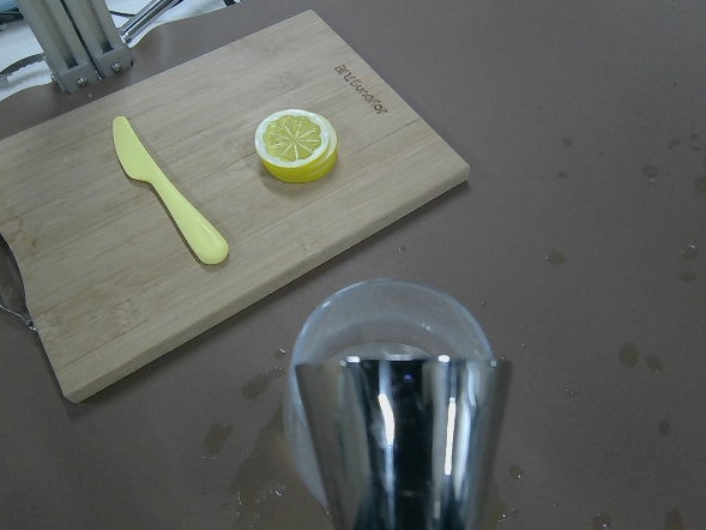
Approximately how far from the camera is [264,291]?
15.54 inches

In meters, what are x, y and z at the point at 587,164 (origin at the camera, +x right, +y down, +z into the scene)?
(0.194, -0.083, 0.459)

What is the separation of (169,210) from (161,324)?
0.295ft

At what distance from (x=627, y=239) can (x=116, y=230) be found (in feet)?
1.255

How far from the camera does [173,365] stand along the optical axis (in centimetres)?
37.7

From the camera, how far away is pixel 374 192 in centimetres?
42.7

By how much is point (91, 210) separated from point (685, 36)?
22.19 inches

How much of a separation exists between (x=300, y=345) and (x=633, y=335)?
0.285 meters

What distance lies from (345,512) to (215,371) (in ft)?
0.908

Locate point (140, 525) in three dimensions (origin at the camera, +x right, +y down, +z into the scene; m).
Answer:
(-0.125, 0.153, 0.328)

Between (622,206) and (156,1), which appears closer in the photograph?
(622,206)

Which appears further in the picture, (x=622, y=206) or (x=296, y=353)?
(x=622, y=206)

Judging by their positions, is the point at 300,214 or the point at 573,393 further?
the point at 300,214

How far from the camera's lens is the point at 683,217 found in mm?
432

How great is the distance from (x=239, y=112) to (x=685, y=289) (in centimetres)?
37.3

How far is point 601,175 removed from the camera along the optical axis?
1.489 ft

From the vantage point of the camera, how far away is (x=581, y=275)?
0.408m

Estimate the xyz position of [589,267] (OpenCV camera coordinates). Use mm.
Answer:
(174, 2, 411)

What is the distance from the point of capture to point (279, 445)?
0.350 m

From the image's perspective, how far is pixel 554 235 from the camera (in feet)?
1.396

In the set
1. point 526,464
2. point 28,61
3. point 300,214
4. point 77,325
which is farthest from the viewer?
point 28,61

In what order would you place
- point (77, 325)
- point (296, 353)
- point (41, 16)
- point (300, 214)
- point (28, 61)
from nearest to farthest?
point (296, 353)
point (77, 325)
point (300, 214)
point (41, 16)
point (28, 61)

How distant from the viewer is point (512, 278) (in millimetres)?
408
